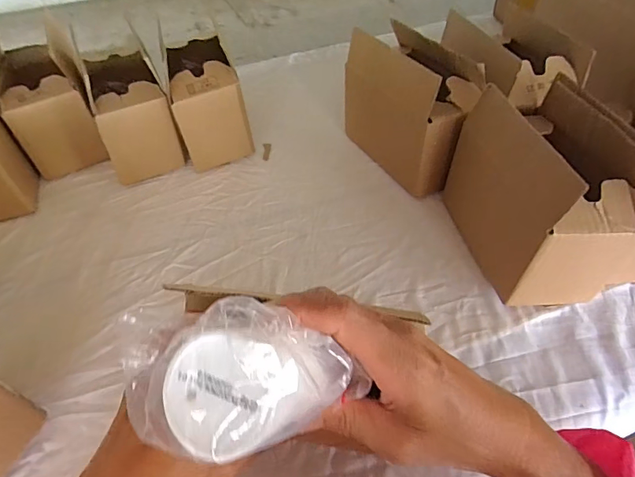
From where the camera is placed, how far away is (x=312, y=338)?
0.16 metres

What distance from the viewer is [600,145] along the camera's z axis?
404mm

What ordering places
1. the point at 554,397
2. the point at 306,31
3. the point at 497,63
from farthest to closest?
1. the point at 306,31
2. the point at 497,63
3. the point at 554,397

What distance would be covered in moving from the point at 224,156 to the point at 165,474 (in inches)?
18.80

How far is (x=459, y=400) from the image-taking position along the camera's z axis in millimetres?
200

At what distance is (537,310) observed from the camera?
18.02 inches

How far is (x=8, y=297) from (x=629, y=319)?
0.68 metres

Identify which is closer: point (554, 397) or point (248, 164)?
point (554, 397)

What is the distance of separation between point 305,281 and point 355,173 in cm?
19.8

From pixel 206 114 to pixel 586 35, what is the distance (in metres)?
0.58

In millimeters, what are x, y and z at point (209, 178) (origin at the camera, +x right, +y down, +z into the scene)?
(-154, -86, 607)

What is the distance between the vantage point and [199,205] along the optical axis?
0.57m

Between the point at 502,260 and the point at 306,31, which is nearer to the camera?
the point at 502,260

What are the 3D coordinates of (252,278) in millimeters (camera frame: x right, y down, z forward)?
(-75, 45, 491)

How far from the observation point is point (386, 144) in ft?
1.89

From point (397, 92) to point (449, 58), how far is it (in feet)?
0.26

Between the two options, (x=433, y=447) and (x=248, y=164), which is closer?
(x=433, y=447)

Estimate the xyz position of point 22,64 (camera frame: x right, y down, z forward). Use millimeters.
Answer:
(-443, -261, 644)

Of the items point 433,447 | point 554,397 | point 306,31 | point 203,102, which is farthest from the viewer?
point 306,31

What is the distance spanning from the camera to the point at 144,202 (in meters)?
0.58

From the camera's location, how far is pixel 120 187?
59.7 cm

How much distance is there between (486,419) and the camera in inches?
8.07

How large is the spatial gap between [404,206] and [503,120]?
7.23 inches
